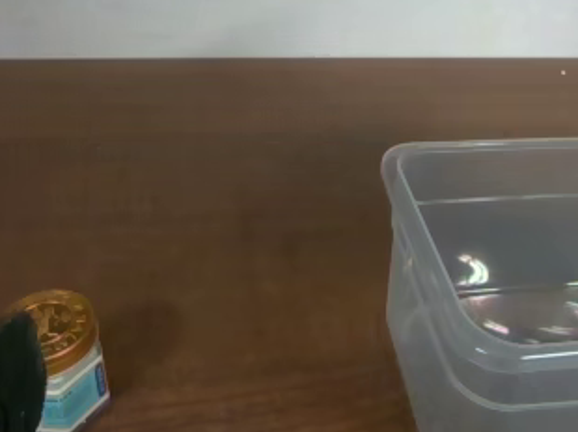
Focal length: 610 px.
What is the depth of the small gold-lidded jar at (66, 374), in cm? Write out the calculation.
Actual size ≈ 6.0 cm
Opposite edges: (49, 292), (78, 426)
Size in pixels = sqrt((78 - 49)^2 + (426 - 292)^2) = 137 px
Distance from the camera = focal length * actual size / size in pixels = 610 * 6.0 / 137 = 26.7 cm
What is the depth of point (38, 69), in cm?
56.2
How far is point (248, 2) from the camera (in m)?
0.598
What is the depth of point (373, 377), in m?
0.297
